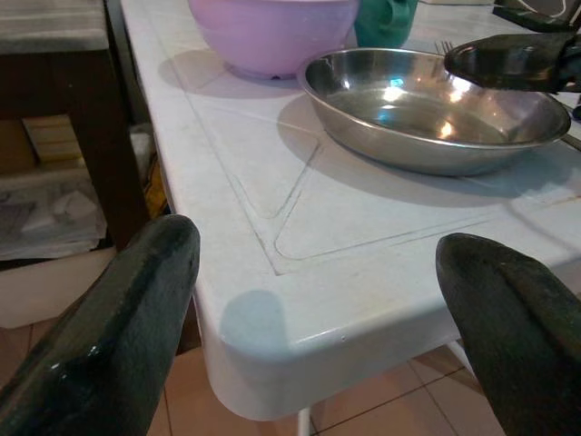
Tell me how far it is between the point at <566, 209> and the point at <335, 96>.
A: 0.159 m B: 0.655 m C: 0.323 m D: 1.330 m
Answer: A
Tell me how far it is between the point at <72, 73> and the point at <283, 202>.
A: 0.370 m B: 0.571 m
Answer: A
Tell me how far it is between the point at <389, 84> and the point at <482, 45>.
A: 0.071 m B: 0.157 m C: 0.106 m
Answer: A
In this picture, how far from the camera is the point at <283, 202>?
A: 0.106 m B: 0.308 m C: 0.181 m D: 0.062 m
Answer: C
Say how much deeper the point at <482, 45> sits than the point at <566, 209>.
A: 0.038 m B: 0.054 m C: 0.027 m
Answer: A
